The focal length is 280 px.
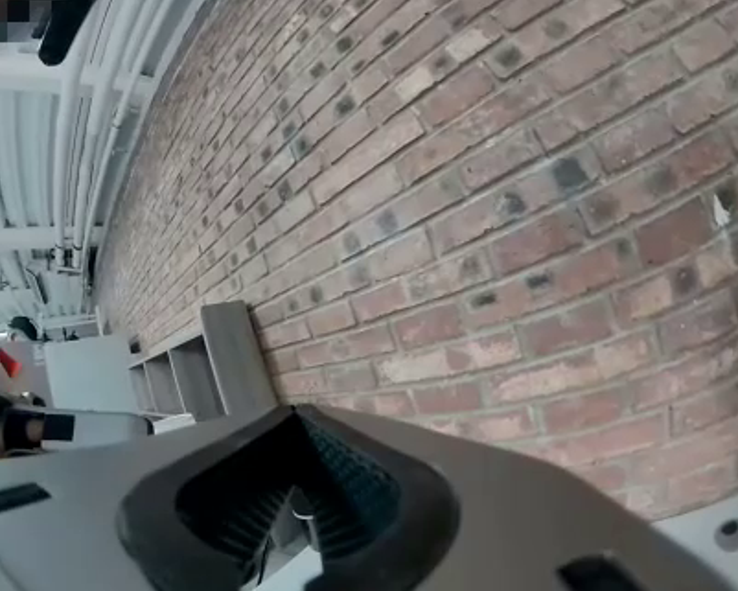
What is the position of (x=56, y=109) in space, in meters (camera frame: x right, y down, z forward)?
(-1.879, -1.181, 0.805)

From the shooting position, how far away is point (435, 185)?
405 millimetres

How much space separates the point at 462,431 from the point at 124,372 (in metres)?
1.69

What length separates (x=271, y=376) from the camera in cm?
65.5

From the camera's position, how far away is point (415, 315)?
453 mm

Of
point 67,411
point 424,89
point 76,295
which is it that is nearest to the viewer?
point 67,411

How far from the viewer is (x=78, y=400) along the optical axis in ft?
3.01

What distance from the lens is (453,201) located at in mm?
397

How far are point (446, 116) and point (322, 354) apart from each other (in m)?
0.47

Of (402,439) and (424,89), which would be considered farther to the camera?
(424,89)

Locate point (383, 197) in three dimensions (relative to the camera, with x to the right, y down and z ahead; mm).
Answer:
(28, -158, 448)

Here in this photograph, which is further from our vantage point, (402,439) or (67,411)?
(67,411)

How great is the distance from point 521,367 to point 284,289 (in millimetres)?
465

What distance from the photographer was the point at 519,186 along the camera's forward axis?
351mm

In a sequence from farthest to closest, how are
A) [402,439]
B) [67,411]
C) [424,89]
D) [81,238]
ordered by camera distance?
[81,238]
[424,89]
[67,411]
[402,439]

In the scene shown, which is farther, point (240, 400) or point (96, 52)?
point (96, 52)

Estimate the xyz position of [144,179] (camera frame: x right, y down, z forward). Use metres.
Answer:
(-1.121, -0.597, 1.047)

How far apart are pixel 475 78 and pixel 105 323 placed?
3.42 metres

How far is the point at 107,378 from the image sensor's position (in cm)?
108.5

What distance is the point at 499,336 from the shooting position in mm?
393

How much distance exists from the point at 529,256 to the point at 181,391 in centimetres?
84.5

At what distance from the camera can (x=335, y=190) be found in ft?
1.61

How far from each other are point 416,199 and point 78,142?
215.6cm
